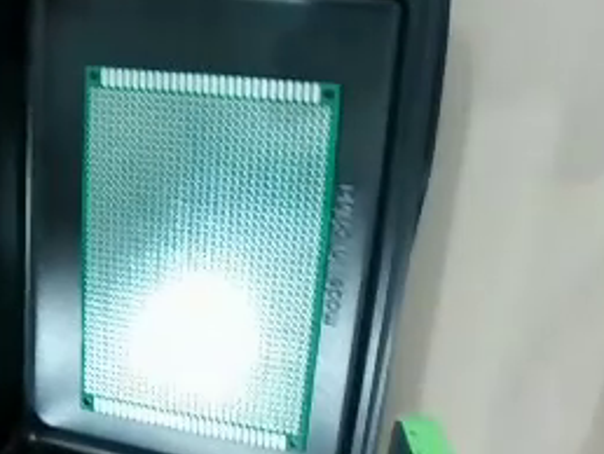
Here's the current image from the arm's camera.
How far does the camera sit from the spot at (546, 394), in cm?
About 25.3 centimetres.
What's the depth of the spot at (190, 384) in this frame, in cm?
About 27.4 centimetres.
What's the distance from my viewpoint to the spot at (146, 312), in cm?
About 27.0 centimetres.
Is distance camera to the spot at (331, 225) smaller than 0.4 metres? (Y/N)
Y.
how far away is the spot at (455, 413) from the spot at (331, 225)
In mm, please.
About 72 millimetres.
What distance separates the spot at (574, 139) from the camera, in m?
About 0.233 metres.
